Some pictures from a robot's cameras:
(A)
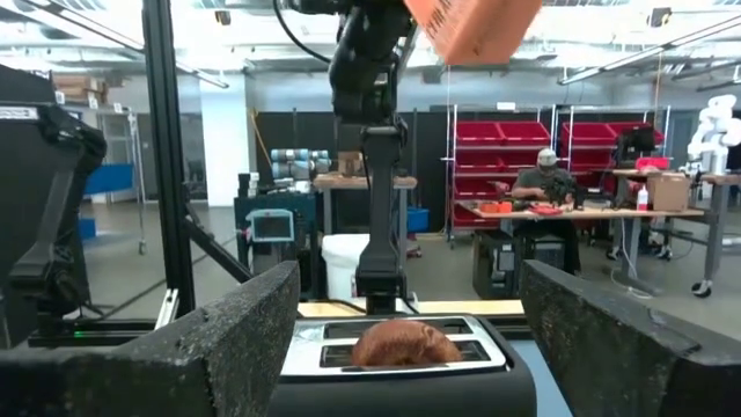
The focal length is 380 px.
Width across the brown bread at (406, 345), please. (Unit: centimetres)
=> Around 3.3cm, I'd say.
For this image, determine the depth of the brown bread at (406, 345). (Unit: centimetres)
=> 28.1cm, roughly.
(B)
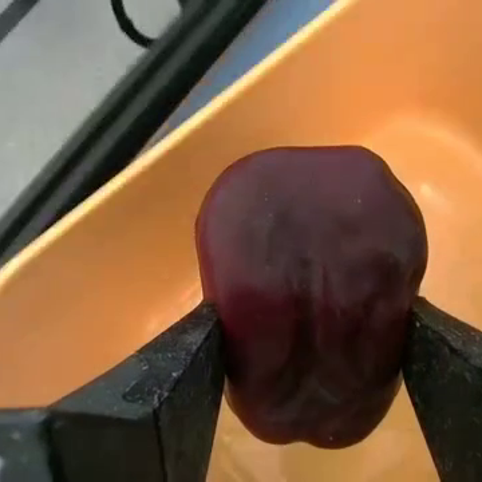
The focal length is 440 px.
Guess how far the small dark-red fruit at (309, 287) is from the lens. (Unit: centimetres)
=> Somewhere near 8.4cm.
